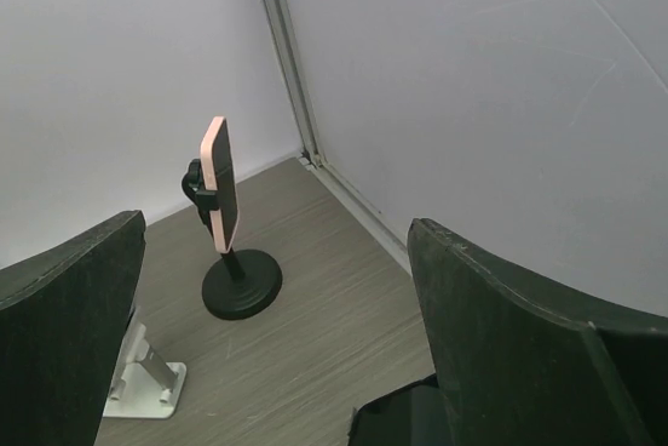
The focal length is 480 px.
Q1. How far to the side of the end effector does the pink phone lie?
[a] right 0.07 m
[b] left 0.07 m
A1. b

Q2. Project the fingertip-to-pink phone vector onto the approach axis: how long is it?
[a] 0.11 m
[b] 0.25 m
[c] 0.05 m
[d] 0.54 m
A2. b

